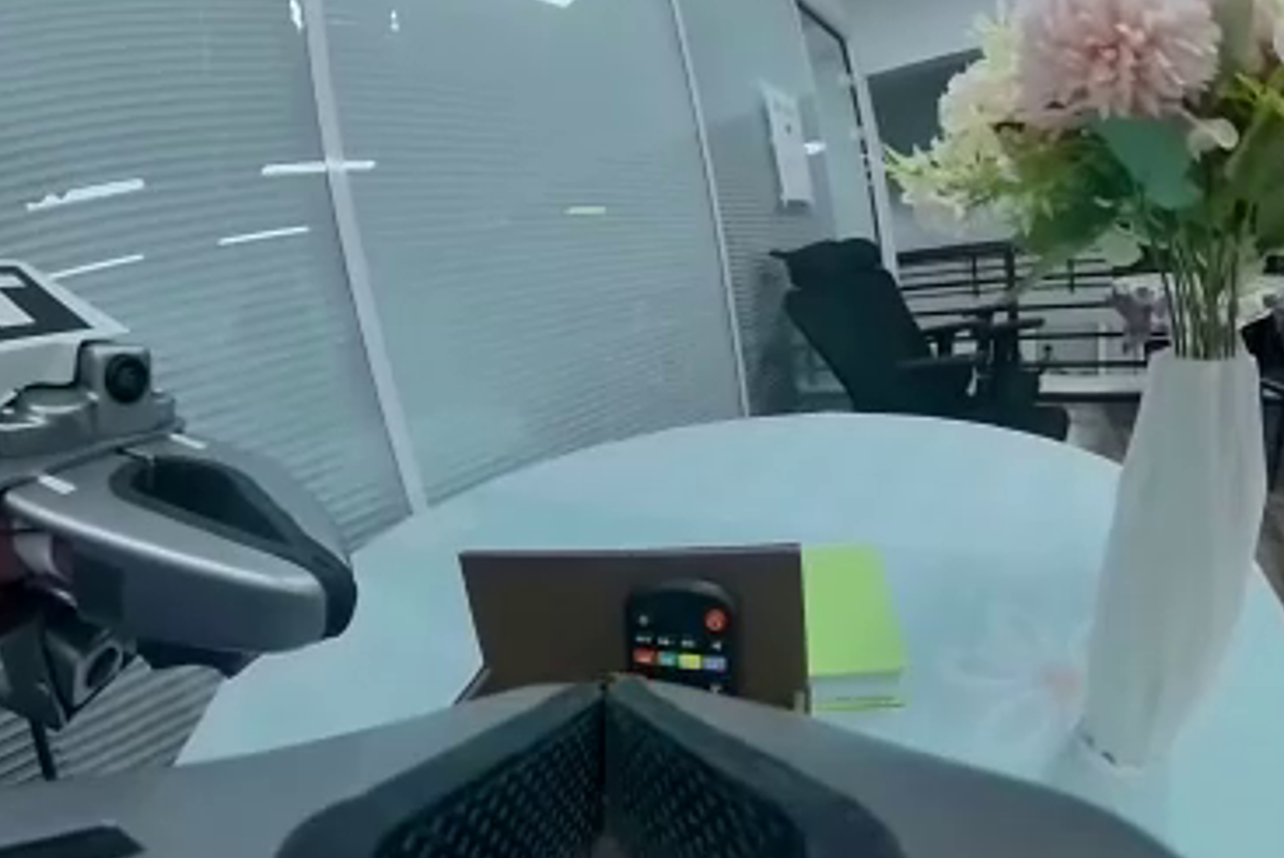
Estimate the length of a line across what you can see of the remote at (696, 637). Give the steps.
Real size ≈ 4.4 cm
Opposite edges: (624, 637), (736, 637)
Size in the image = 736 - 624 = 112 px
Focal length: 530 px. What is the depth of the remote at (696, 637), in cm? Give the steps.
Depth = focal length * real size / size in the image = 530 * 4.4 / 112 = 20.8 cm
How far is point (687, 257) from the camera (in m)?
1.419
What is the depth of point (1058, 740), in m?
0.213
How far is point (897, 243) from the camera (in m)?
3.338
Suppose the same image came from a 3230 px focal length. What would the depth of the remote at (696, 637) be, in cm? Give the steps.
Depth = focal length * real size / size in the image = 3230 * 4.4 / 112 = 126.9 cm
